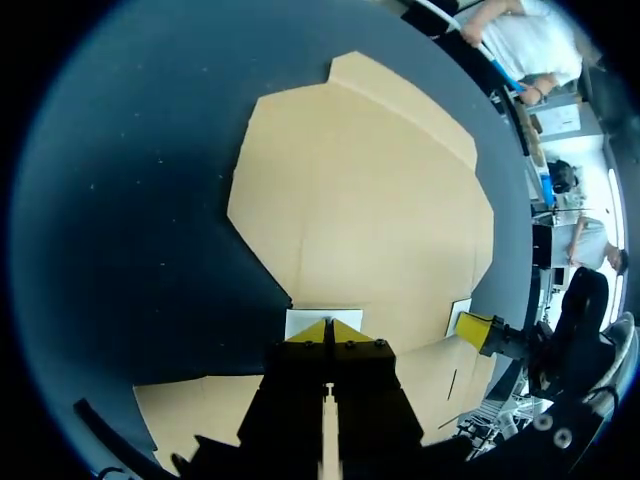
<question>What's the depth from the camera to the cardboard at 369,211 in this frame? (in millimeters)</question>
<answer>125</answer>
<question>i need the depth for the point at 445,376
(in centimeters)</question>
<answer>17.3</answer>
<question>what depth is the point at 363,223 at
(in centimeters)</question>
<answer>12.3</answer>
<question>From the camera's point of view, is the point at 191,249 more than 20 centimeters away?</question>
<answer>No</answer>
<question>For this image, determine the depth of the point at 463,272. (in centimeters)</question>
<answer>17.7</answer>
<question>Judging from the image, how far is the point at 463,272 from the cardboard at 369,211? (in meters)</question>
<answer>0.129</answer>
